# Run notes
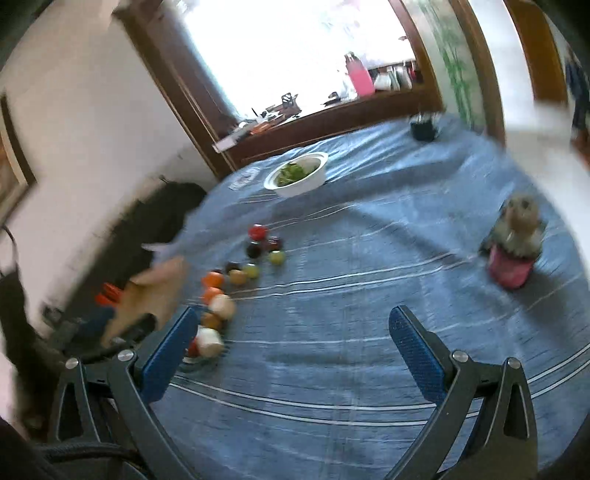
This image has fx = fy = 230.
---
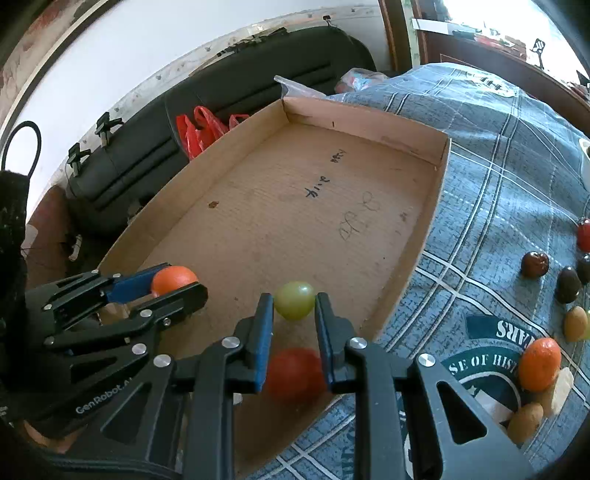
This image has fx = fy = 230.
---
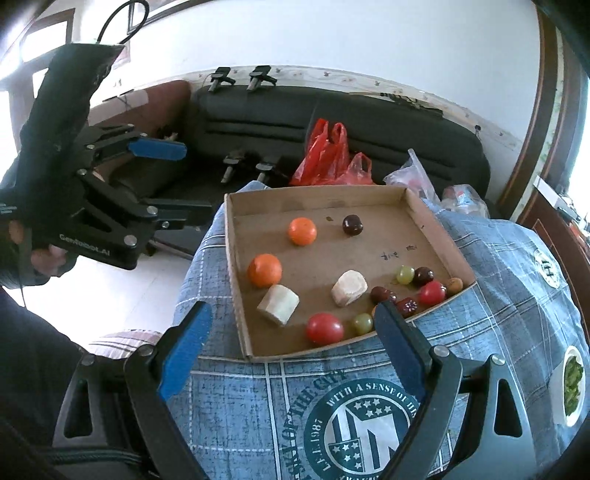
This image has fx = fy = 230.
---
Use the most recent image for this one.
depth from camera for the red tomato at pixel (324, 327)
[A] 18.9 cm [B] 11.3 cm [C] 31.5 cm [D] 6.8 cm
A
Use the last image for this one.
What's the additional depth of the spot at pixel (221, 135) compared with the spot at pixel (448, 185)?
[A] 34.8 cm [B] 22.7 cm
B
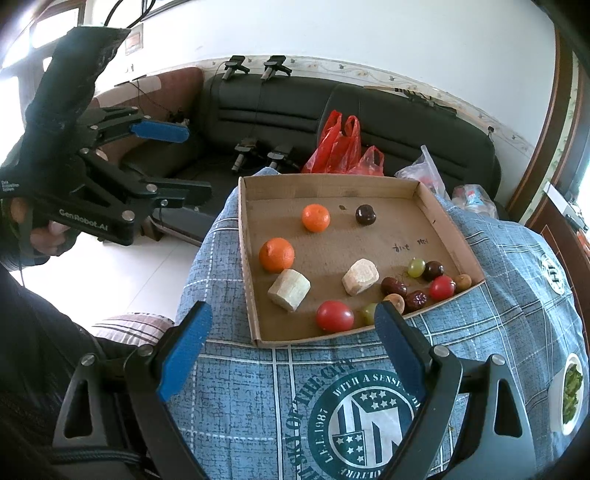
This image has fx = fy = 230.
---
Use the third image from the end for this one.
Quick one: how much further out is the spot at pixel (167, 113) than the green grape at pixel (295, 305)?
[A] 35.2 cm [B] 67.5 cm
B
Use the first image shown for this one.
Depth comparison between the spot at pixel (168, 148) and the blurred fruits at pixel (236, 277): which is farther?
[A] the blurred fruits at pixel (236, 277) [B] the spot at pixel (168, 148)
B
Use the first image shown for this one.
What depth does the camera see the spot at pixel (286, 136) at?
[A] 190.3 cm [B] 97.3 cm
B
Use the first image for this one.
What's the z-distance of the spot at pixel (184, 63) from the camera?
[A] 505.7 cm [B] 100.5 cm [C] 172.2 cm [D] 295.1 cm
B
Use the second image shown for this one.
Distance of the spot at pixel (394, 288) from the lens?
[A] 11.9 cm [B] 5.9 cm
A
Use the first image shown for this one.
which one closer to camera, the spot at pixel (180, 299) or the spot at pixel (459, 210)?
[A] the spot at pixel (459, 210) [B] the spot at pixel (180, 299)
A
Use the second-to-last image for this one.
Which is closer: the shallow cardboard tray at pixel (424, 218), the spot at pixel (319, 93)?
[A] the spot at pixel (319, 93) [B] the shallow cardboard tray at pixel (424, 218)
B
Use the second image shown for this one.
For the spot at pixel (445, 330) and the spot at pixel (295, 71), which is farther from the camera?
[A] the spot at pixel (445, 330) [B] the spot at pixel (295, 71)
B
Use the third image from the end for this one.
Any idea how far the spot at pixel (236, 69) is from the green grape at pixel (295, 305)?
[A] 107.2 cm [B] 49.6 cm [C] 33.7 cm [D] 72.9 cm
A
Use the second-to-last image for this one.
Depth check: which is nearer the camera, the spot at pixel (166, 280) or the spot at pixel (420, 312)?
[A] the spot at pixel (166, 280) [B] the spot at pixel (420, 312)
B
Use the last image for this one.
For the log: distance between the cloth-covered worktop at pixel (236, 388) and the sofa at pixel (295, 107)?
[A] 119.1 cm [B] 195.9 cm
A
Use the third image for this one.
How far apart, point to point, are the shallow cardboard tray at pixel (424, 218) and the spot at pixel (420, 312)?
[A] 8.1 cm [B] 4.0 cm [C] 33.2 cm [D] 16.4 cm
D
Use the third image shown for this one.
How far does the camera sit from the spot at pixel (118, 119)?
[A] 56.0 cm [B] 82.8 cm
B
